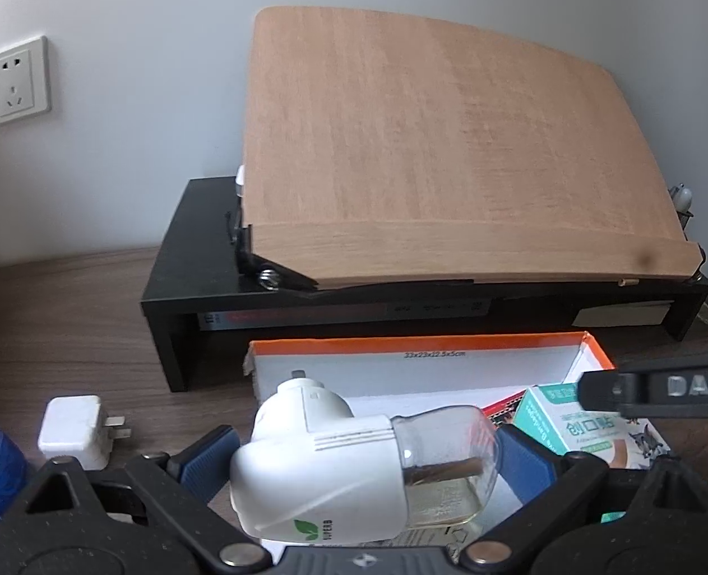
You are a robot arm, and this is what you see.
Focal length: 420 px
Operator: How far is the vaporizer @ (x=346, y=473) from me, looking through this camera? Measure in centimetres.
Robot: 11.4cm
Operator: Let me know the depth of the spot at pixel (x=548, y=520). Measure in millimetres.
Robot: 63mm
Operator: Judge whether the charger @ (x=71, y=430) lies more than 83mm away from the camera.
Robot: yep
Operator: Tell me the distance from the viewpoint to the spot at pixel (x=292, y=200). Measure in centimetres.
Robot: 24.3cm
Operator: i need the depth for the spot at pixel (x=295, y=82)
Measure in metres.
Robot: 0.278m
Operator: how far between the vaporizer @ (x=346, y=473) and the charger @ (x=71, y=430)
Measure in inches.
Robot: 7.0in
